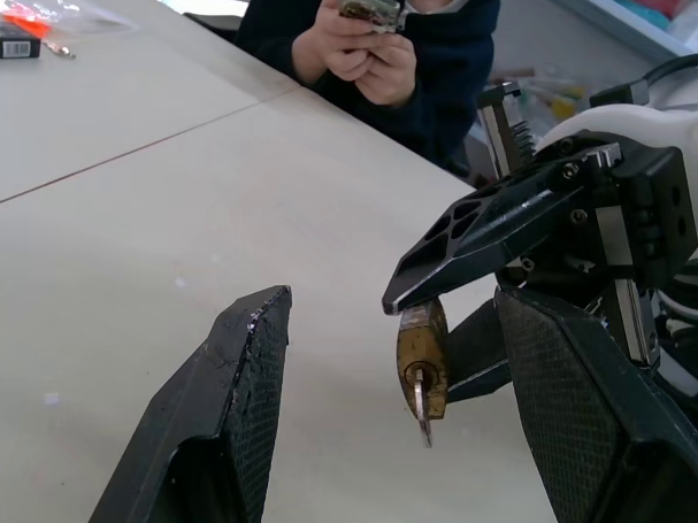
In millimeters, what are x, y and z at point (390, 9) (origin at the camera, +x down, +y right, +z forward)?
(-266, 44, 475)

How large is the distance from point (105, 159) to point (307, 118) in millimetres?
286

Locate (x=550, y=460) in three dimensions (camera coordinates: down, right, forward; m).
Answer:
(0.034, 0.034, 0.075)

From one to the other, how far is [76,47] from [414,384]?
17.81 inches

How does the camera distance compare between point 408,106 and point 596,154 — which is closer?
point 596,154

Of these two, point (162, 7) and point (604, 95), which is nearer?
point (604, 95)

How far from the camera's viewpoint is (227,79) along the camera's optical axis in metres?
0.515

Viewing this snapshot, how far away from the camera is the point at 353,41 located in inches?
20.86

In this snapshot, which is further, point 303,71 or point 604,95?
point 303,71

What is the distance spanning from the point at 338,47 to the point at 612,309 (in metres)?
0.499

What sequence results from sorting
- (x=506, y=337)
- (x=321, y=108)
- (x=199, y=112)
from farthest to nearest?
(x=321, y=108)
(x=199, y=112)
(x=506, y=337)

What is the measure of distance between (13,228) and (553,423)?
0.251 metres

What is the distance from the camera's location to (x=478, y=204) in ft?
0.418

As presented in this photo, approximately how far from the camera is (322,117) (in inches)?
22.52

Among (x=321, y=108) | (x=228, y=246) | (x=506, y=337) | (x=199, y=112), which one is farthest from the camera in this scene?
(x=321, y=108)

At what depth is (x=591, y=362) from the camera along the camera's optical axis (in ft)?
0.216

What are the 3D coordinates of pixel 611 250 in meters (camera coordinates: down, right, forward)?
(-0.003, 0.079, 0.135)

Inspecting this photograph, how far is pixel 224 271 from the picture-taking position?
27.0 cm

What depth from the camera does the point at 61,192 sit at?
255 millimetres

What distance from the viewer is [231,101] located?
1.562 ft

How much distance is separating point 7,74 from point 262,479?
0.376 meters

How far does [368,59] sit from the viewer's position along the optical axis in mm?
552

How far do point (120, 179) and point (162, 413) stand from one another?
267 millimetres
